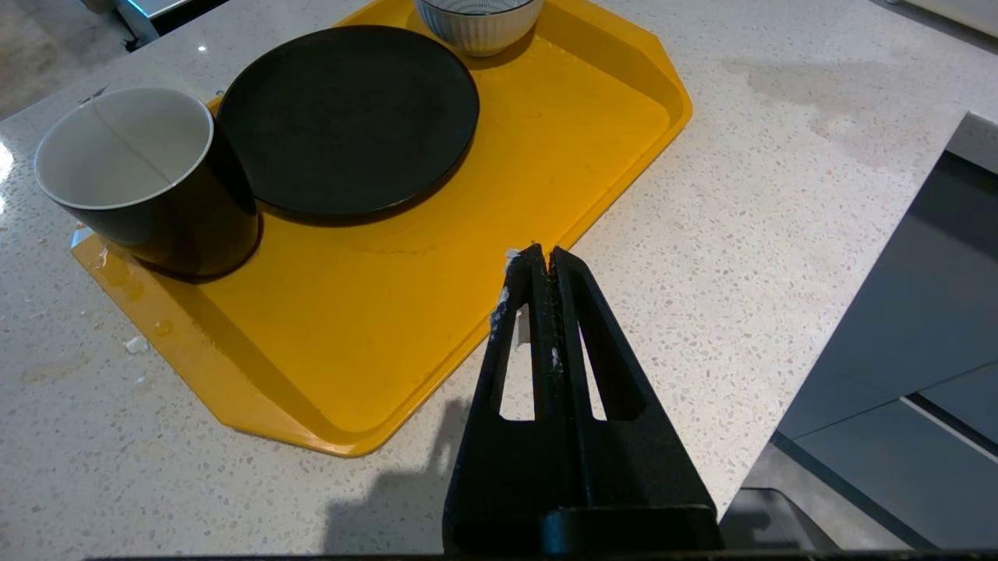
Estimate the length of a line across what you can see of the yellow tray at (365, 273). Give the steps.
Actual size ≈ 41.5 cm
Endpoints: (176, 371), (692, 106)
Size in pixels = √((692 - 176)² + (371 - 106)²) = 580 px
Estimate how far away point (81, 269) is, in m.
0.350
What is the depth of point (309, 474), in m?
0.290
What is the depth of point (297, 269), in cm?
35.1
